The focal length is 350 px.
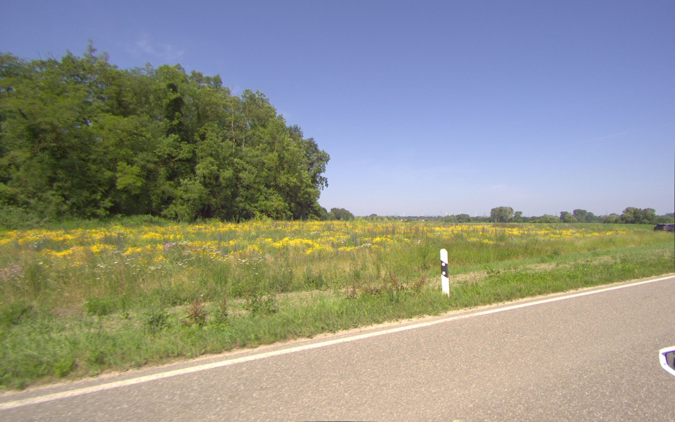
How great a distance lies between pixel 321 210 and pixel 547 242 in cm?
5049

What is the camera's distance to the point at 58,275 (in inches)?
326

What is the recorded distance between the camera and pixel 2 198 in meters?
33.6

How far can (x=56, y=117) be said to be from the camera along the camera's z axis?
3334cm

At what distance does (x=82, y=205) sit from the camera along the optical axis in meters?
35.0

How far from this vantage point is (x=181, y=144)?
42256 mm

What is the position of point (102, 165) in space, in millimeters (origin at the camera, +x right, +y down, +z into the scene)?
(-24497, -4714, 35630)

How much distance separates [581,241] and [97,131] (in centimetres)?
4487

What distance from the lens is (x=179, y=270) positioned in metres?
10.00

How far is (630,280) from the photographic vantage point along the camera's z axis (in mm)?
8141

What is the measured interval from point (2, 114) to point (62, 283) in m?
45.5

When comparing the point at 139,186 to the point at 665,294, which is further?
the point at 139,186

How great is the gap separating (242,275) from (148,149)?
3786cm

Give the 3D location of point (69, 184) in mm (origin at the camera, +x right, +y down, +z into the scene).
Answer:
(-27316, -2859, 34962)

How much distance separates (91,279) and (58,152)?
131 ft

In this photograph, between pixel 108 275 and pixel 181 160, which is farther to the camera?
pixel 181 160

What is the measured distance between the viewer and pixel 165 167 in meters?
42.4

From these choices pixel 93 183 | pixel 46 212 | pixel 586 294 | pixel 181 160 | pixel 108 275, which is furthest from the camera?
pixel 181 160

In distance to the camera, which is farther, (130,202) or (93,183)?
(130,202)

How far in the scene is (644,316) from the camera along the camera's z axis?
5.23 metres

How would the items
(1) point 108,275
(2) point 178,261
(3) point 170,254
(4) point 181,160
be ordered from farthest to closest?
(4) point 181,160
(3) point 170,254
(2) point 178,261
(1) point 108,275

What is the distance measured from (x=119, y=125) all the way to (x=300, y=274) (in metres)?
36.7

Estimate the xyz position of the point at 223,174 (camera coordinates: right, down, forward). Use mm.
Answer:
(-14385, -4558, 42547)
